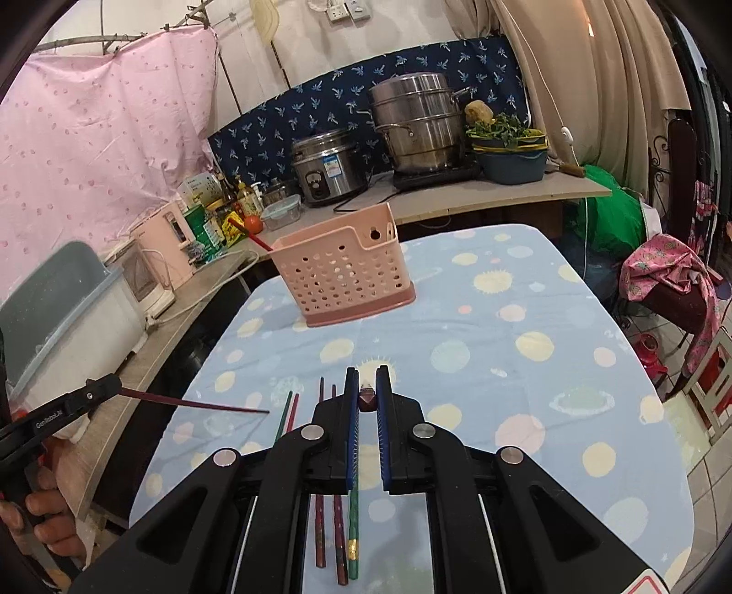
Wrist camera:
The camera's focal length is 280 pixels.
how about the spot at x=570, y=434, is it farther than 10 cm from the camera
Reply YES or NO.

YES.

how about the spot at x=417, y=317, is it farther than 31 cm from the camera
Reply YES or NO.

YES.

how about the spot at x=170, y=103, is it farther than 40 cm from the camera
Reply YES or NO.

YES.

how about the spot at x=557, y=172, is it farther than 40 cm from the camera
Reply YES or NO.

YES.

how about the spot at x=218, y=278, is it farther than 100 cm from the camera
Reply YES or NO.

NO.

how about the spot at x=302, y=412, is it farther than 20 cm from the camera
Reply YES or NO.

YES.

